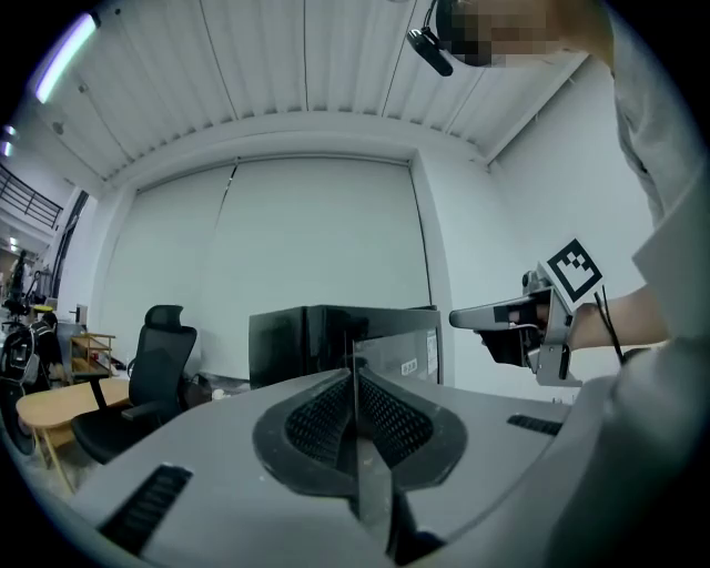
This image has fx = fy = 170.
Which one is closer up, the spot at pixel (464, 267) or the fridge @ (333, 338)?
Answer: Looks like the fridge @ (333, 338).
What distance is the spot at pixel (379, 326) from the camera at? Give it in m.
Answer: The spot at pixel (379, 326) sits about 0.182 m away.
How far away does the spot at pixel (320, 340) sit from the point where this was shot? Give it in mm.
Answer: The camera is 168 mm from the spot at pixel (320, 340).
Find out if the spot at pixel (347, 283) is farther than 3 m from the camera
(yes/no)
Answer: no
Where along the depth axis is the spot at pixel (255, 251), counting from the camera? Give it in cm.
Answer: Roughly 113.8 cm.
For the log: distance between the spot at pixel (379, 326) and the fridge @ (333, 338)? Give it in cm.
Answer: Looks like 5.3 cm.
